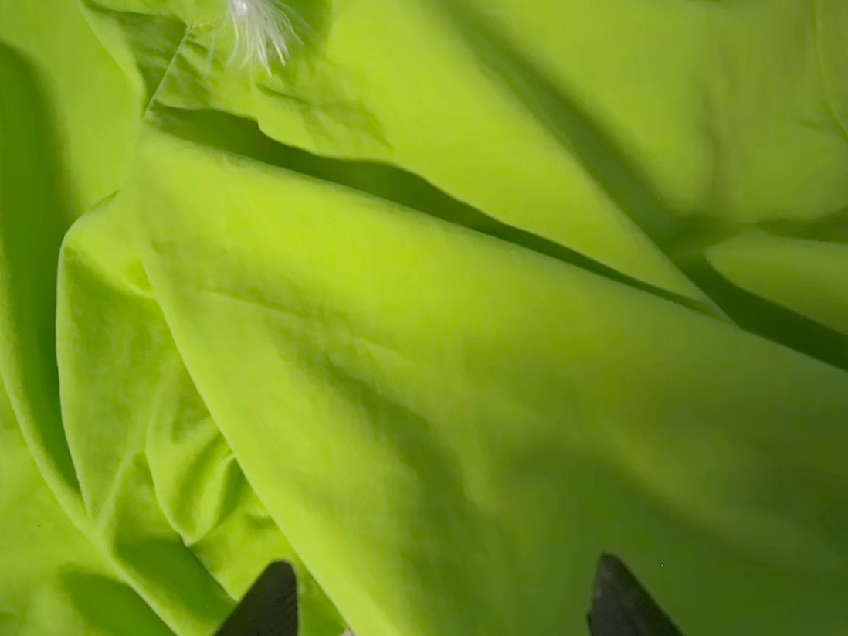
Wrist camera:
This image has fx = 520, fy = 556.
Give the along-axis distance from the fingertip plane to the green fabric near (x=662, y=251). (Unit: centimeters) No need to be exact.

7 cm.

How far do you have to raise or lower the gripper, in its own frame, to point straight at the green fabric, in centimeters? No need to be exact.

Up 3 cm.

How big is the sideways gap from the hand to the green fabric, and which way, in centimeters? No need to be exact.

Right 7 cm.

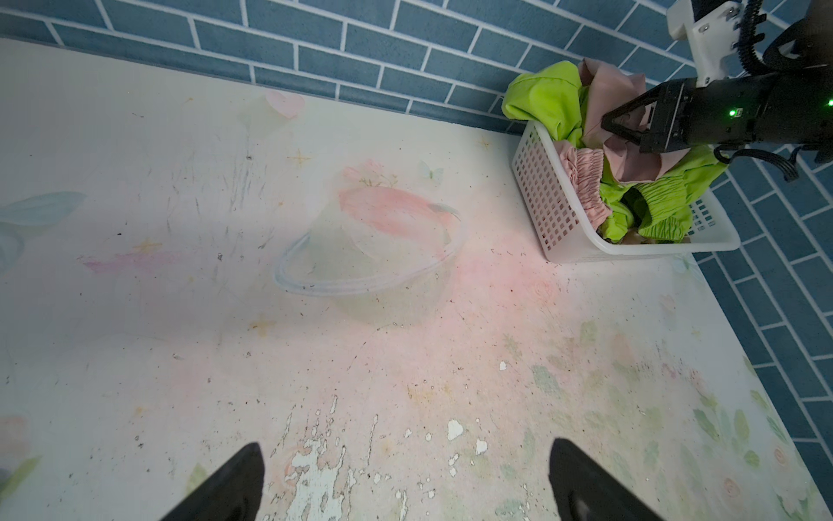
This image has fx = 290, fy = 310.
Give the along-axis distance from the fingertip plane to the white perforated plastic basket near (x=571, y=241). (Unit: centimeters) No need to be exact.

33 cm.

How big is the sideways gap from the hand to the white perforated plastic basket, and which way, in centimeters? No need to be exact.

Right 24 cm.

